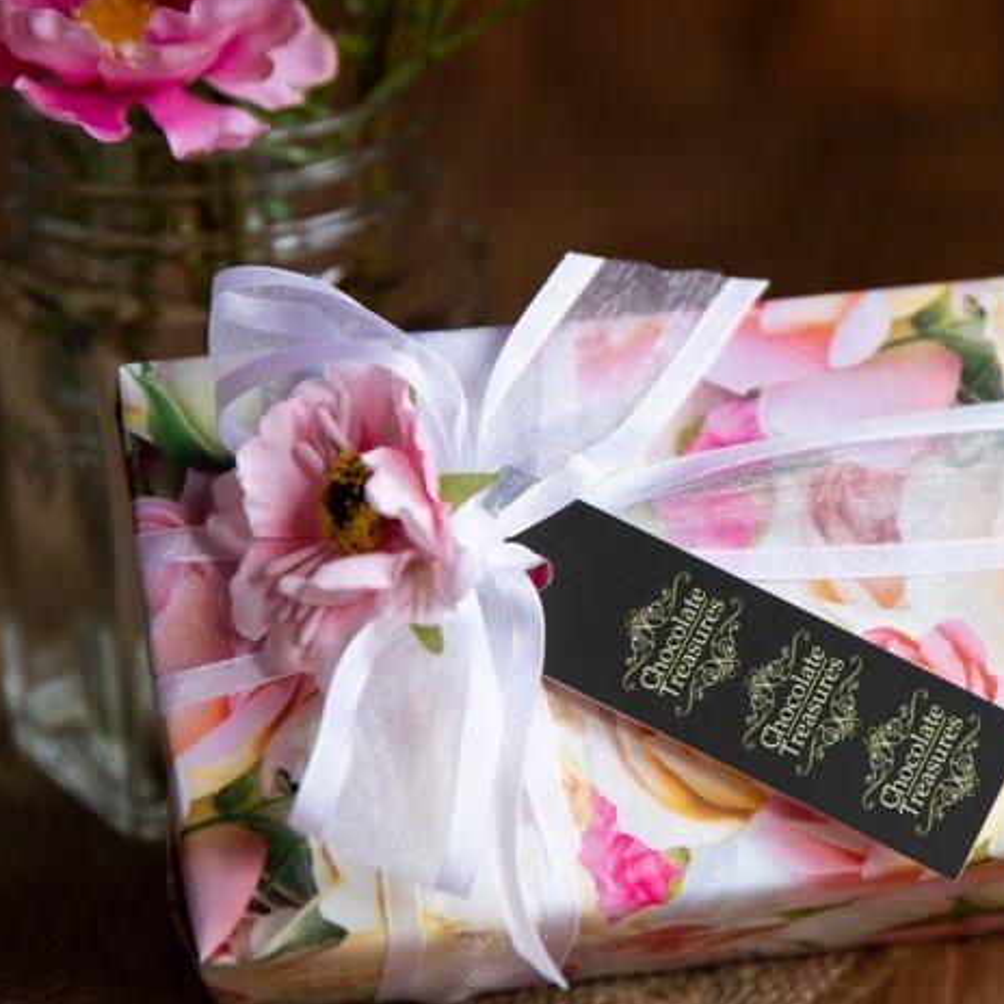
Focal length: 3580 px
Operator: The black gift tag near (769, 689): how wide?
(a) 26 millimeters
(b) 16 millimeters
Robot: a
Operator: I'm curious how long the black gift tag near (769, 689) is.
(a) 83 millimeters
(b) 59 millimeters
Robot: a
